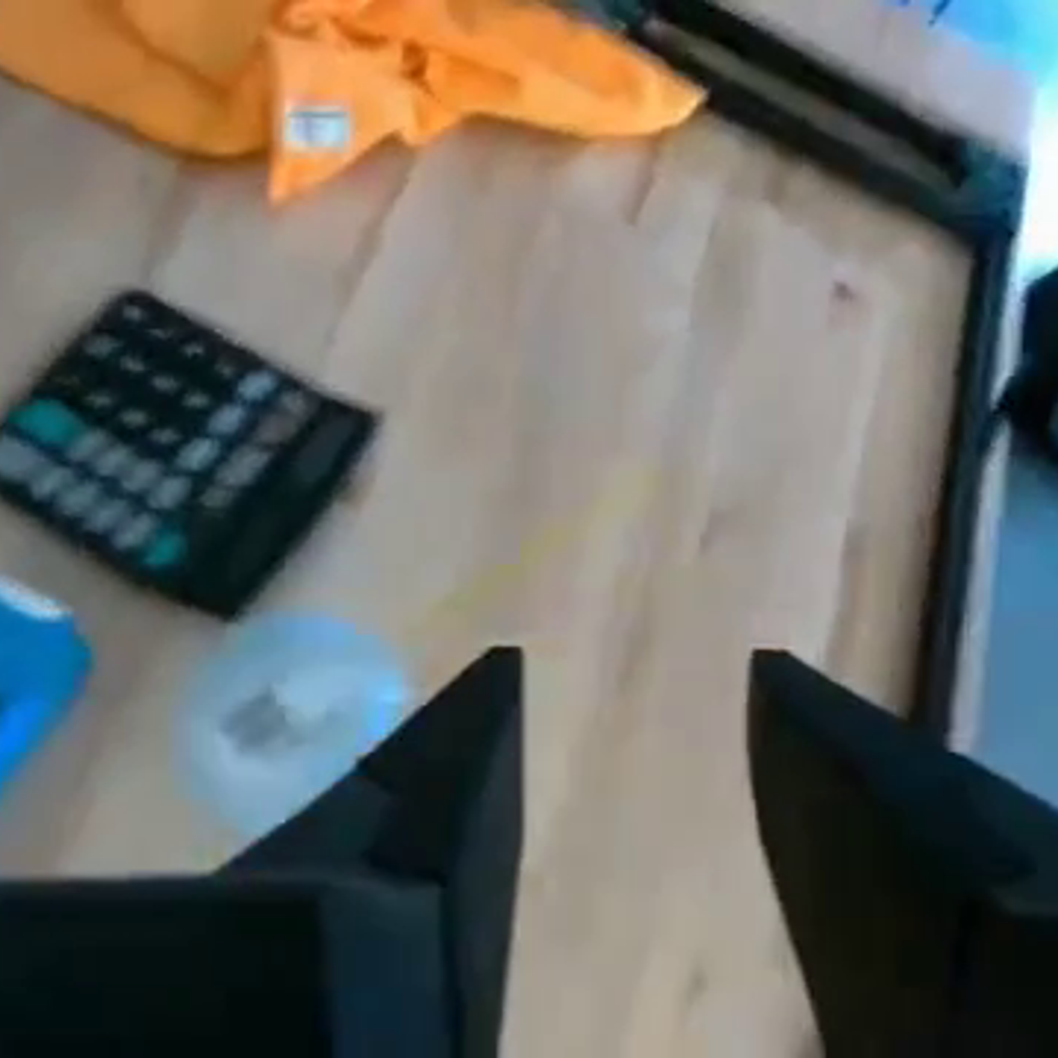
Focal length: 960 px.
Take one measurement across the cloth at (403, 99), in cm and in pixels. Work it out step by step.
Physical size ≈ 35.7 cm
Edge pixels: (66, 99), (700, 99)
Size in pixels = 700 - 66 = 634 px
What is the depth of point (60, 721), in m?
0.40
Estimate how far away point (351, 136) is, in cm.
48.9
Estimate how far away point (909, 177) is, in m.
0.64
